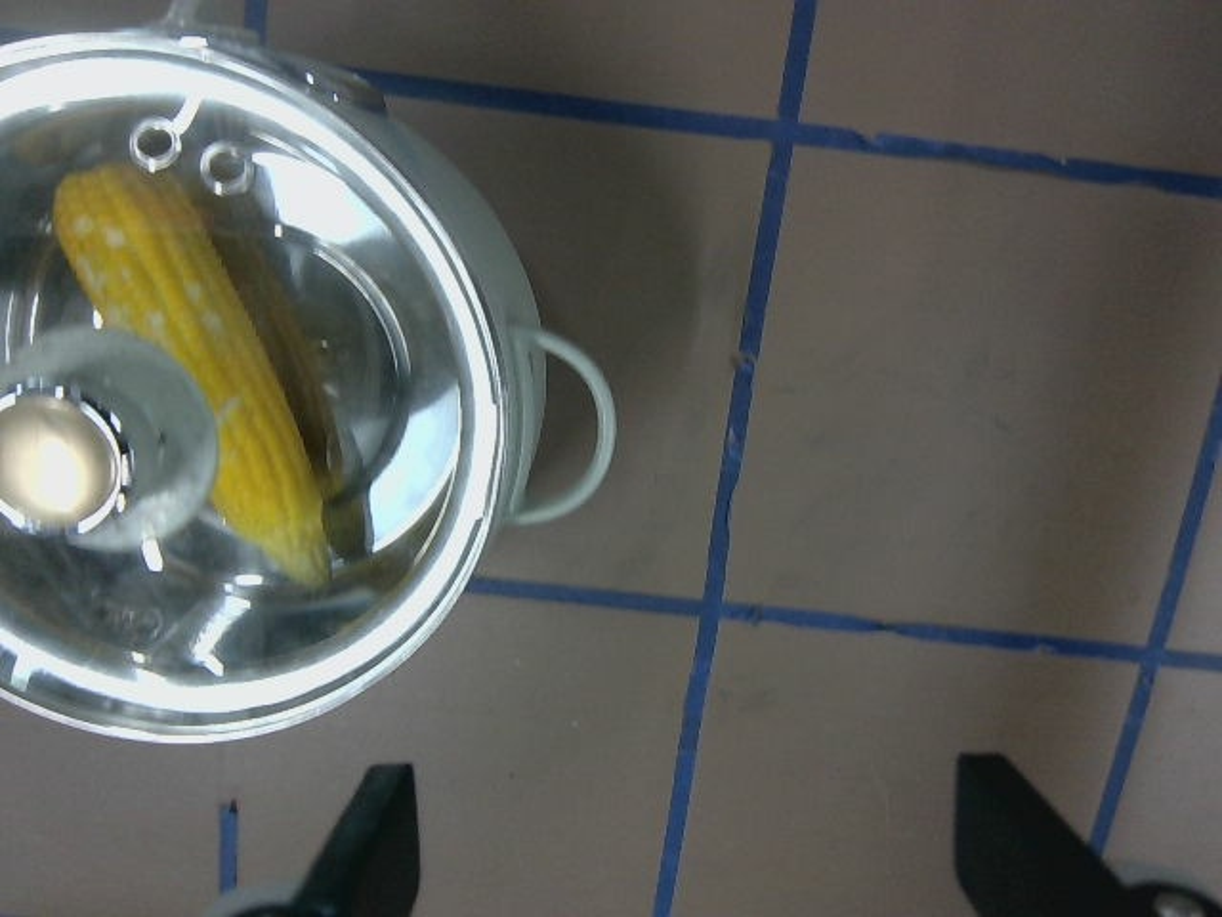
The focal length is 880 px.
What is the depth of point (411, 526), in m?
0.383
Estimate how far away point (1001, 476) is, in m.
0.439
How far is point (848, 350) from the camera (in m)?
0.424
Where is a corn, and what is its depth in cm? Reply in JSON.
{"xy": [128, 228], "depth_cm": 31.8}
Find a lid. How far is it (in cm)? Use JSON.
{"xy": [252, 425], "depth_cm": 34.4}
